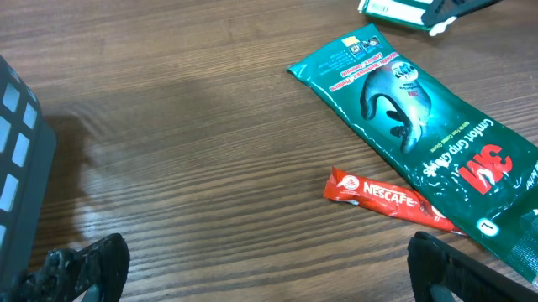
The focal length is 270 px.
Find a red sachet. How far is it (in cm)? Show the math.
Position in the image: (397, 201)
Endpoints: (327, 182), (442, 215)
Apparent span = √((442 - 327)² + (215 - 182)²) = 120 px
Real span ≈ 10.7 cm
Distance from the camera = focal length × real span / apparent span = 270 × 10.7 / 120 = 24.1 cm
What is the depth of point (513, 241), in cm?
22.9
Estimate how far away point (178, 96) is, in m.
0.308
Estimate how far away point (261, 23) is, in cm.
37.4
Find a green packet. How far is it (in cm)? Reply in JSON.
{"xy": [464, 159], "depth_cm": 26.3}
